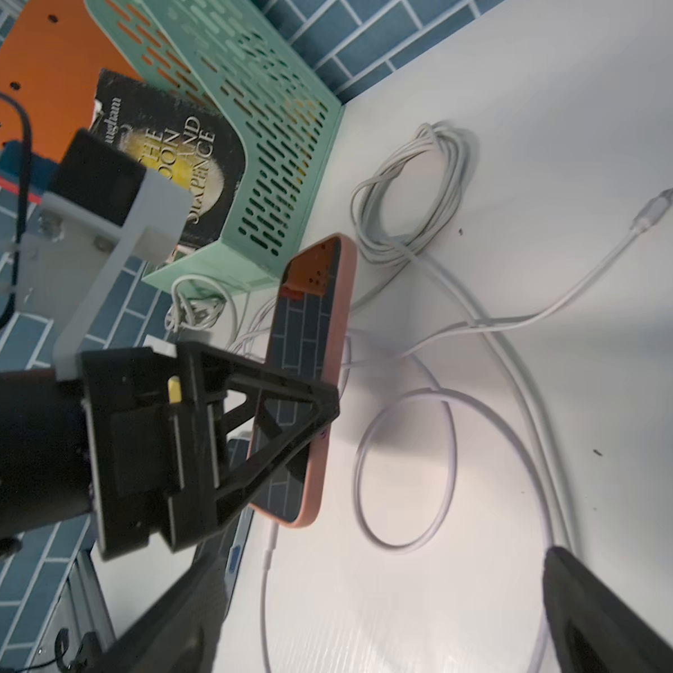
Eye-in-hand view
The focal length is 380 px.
the phone at column 307, row 340 L/R	left
fingertips to the phone at column 307, row 340 along approach axis	13.5 cm
